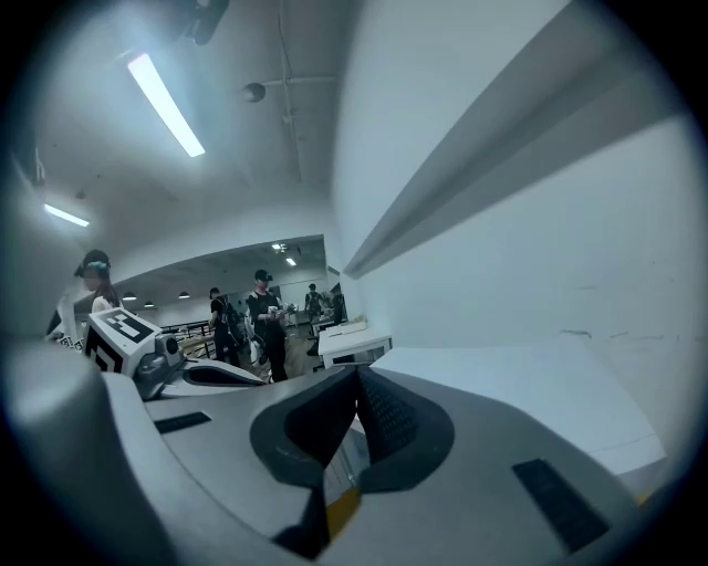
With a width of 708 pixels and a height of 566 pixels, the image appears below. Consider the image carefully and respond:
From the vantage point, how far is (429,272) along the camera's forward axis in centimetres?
71.7

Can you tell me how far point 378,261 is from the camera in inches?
51.14

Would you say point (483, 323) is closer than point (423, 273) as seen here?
Yes

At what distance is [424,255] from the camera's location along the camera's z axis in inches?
28.91

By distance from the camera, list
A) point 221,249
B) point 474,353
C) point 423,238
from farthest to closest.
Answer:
point 221,249 > point 423,238 > point 474,353

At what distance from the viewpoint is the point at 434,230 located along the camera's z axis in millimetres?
633

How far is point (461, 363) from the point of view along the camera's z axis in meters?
0.27

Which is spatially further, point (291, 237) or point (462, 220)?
point (291, 237)

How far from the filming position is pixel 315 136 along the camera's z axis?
1610 millimetres

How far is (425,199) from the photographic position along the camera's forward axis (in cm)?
61.4

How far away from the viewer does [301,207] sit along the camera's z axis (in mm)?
2249

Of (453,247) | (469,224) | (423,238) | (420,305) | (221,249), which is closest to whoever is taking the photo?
(469,224)

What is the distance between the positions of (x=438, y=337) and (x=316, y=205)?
2.33 m

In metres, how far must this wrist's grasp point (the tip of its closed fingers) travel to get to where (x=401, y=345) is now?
1.14

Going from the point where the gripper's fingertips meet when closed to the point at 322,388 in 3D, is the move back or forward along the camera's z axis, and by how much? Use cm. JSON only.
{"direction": "back", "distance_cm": 2.9}

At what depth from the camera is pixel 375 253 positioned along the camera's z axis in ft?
4.30

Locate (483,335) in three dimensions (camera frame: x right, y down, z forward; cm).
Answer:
(42.0, 17.7, 46.2)

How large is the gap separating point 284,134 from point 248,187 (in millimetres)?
1050

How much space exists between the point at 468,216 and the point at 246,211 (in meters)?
2.70

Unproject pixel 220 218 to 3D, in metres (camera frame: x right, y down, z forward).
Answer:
(-2.033, -0.957, 2.000)

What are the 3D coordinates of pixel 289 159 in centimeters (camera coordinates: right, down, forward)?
(-98.1, -178.1, 200.9)

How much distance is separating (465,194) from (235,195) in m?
2.99

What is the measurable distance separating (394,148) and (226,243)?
96.48 inches

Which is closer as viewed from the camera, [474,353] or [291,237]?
[474,353]

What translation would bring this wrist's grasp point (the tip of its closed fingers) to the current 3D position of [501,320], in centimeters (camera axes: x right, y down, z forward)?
(42.9, 5.7, 28.6)

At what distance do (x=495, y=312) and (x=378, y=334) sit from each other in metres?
0.98

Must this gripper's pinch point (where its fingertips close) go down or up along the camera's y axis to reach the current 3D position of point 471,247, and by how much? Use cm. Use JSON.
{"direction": "up", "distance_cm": 16.6}
